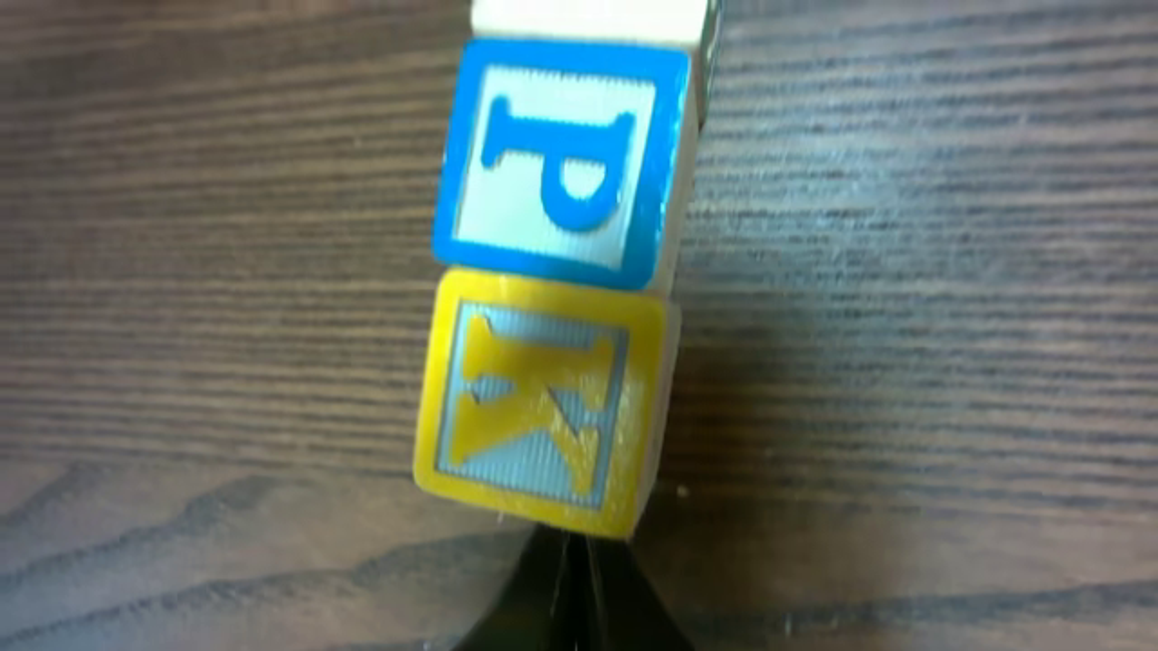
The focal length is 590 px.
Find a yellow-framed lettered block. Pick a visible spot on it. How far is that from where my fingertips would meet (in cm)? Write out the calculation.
Where the fingertips would meet: pixel (572, 538), depth ~ 9.5 cm
Yellow-framed lettered block: pixel (541, 407), depth ~ 7.4 cm
Forward = object depth - fingertip depth = 7.4 - 9.5 = -2.1 cm
Right of the fingertips ~ -0.4 cm
Down from the fingertips ~ -2.4 cm
Straight-line distance = sqrt(forward**2 + right**2 + down**2) = sqrt((-2.1)**2 + (-0.4)**2 + (-2.4)**2) = 3.2 cm
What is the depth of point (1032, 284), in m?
0.087
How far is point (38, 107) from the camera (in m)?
0.133
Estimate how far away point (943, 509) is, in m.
0.090
